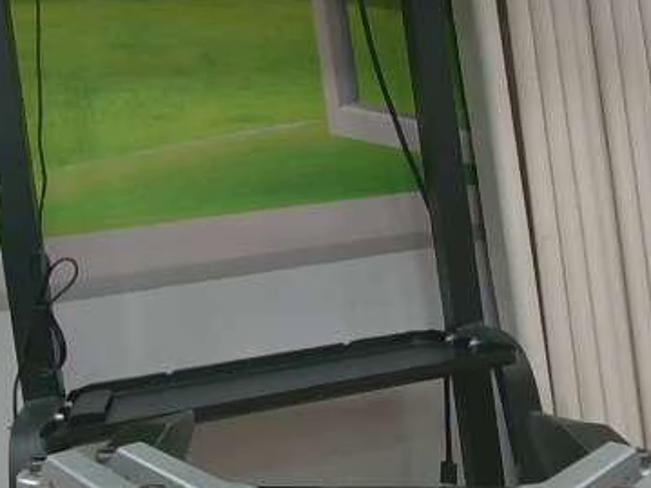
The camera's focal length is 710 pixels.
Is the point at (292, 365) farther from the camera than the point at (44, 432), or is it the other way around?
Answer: point at (292, 365)
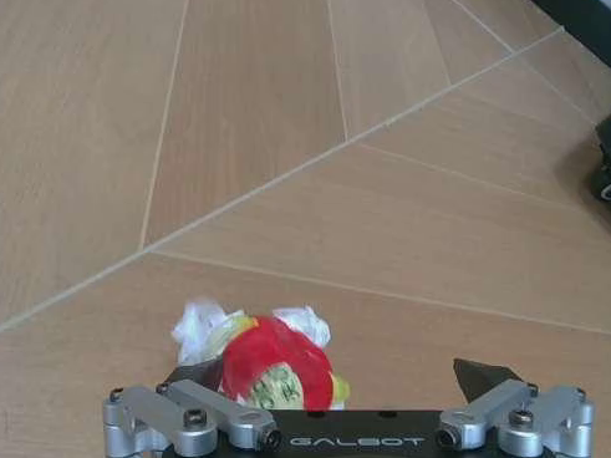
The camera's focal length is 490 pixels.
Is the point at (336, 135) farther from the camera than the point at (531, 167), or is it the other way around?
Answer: point at (531, 167)
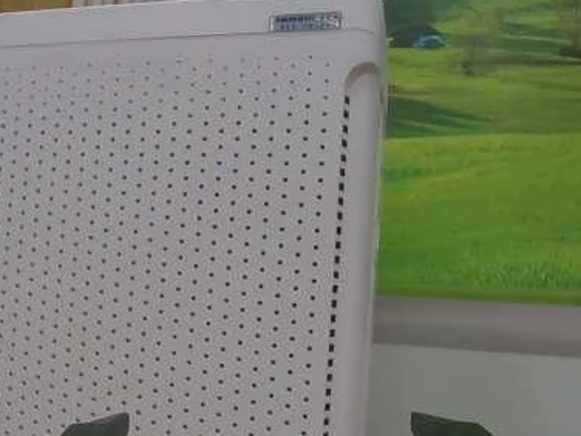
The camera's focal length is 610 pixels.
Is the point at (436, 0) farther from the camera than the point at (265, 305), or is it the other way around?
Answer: point at (436, 0)
